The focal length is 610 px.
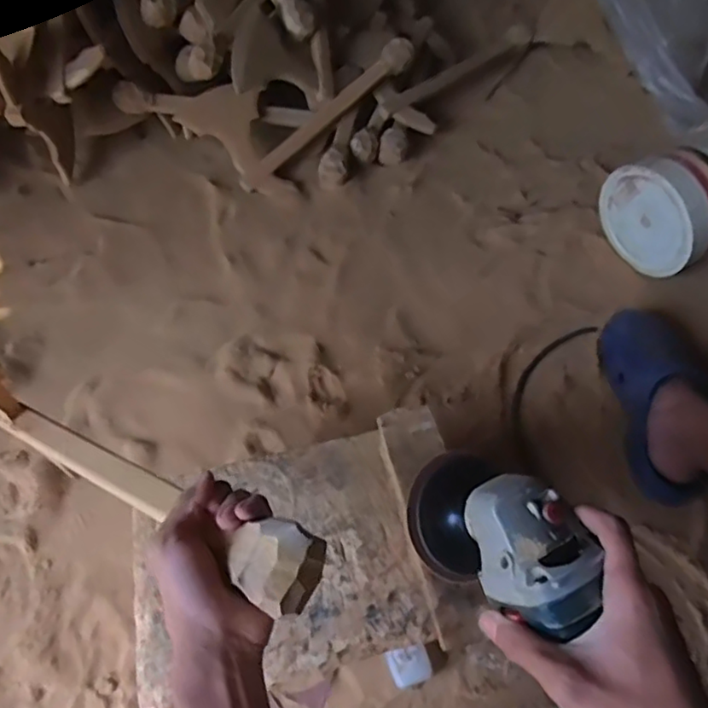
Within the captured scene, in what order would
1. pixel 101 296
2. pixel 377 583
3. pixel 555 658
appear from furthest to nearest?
pixel 101 296 > pixel 377 583 > pixel 555 658

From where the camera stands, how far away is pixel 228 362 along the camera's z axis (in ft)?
2.852

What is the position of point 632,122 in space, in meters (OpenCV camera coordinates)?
(0.499, -0.415, 1.093)

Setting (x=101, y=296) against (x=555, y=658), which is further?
(x=101, y=296)

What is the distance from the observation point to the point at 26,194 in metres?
1.017

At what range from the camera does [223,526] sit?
0.413 meters

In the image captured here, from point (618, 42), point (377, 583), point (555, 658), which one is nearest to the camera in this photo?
point (555, 658)

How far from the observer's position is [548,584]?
1.217 feet

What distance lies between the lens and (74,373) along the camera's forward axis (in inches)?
33.97

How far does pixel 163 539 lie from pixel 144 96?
827mm

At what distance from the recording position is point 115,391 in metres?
0.853

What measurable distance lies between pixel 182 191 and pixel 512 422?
649 millimetres

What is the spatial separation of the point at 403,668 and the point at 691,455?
0.406 metres

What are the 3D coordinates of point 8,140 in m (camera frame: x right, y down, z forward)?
(-0.598, -0.370, 1.056)

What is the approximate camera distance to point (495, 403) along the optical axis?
0.842 m

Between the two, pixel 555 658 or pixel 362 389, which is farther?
pixel 362 389

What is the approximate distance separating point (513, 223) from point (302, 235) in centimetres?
34.7

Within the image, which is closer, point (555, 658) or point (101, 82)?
point (555, 658)

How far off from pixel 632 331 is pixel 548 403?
5.79 inches

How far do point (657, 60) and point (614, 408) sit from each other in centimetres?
60.2

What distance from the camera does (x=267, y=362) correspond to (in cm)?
87.1

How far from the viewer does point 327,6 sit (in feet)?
3.349

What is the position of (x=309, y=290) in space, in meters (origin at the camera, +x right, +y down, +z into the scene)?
(-0.069, -0.098, 0.945)
